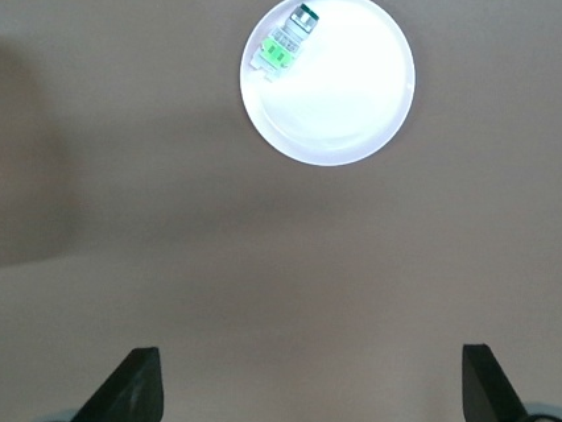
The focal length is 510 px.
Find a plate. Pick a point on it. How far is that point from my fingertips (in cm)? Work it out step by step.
Where the fingertips would meet: at (312, 355), depth ≈ 16.4 cm
Plate: at (338, 104), depth ≈ 55.9 cm
Ahead = object depth − fingertip depth = 55.9 − 16.4 = 39.5 cm
Right of the fingertips ≈ 0.2 cm
Down from the fingertips ≈ -13.1 cm
Total distance = √(ahead² + right² + down²) = √(39.5² + 0.2² + (-13.1)²) = 41.6 cm
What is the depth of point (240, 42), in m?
0.544
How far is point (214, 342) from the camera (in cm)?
62.8
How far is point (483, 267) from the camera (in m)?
0.610
